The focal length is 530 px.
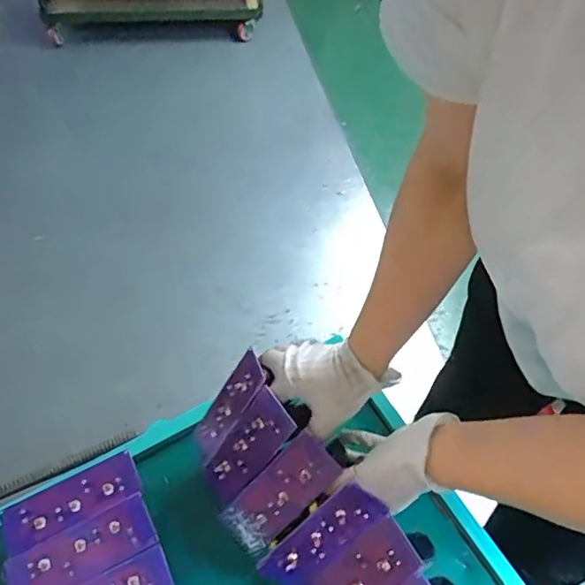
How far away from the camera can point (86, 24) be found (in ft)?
6.977

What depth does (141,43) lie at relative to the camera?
2.131 metres

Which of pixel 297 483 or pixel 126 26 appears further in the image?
pixel 126 26

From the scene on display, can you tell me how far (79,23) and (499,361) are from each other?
213.4 centimetres

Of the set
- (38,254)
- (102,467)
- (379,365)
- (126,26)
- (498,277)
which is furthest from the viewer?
(126,26)

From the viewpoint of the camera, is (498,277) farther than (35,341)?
No

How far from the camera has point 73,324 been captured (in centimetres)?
144.8

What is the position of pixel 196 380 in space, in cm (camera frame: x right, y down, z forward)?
(-25.0, 22.9, 137.2)

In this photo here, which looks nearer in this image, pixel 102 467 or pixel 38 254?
pixel 102 467

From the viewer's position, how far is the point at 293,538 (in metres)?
0.510

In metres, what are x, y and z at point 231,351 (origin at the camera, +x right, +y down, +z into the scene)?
(-0.159, 0.154, 1.383)

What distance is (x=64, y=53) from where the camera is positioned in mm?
2086

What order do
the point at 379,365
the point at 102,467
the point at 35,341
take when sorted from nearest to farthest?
the point at 379,365 → the point at 102,467 → the point at 35,341

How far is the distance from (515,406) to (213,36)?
6.566 ft

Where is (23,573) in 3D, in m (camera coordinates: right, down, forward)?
(-0.262, 0.274, 0.513)

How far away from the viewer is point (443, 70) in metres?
0.305

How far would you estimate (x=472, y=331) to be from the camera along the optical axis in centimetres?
82.1

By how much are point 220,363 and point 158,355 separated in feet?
0.578

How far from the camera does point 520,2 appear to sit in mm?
232

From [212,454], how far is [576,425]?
355mm

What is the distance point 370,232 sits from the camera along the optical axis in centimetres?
164.3

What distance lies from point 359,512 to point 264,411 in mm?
131

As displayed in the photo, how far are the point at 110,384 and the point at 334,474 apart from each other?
1015 millimetres
